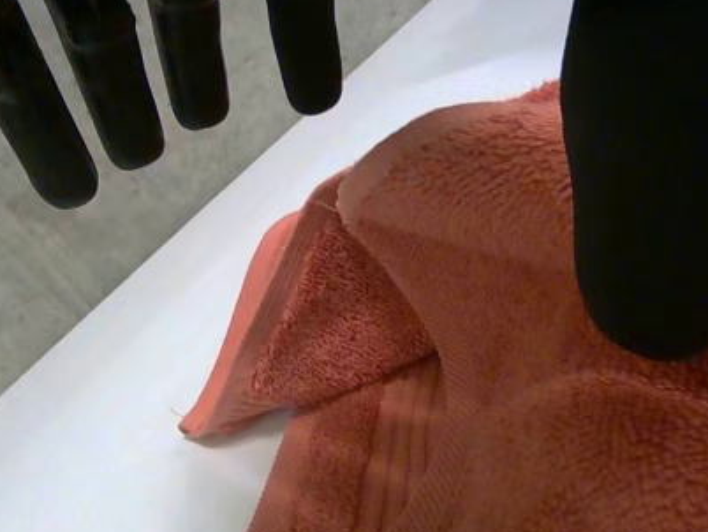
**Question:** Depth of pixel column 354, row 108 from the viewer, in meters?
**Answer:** about 0.632 meters

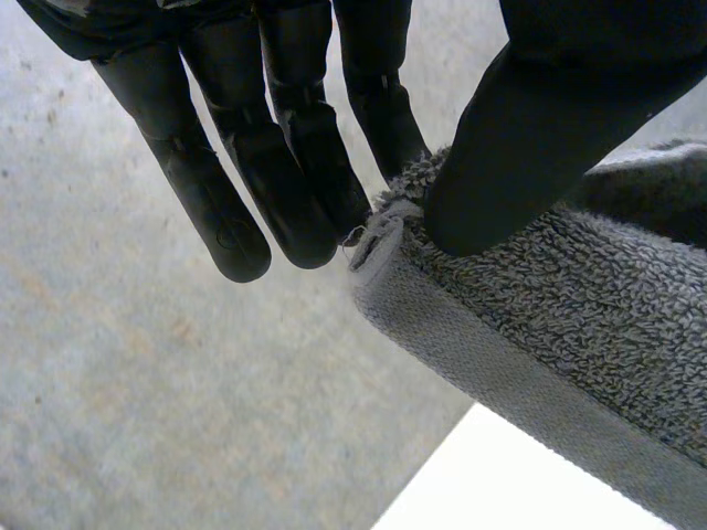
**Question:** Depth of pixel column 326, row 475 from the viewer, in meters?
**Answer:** about 0.643 meters

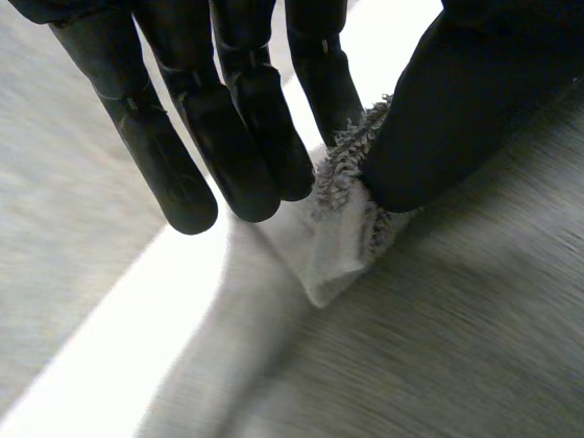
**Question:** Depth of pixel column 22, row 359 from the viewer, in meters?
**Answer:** about 0.476 meters

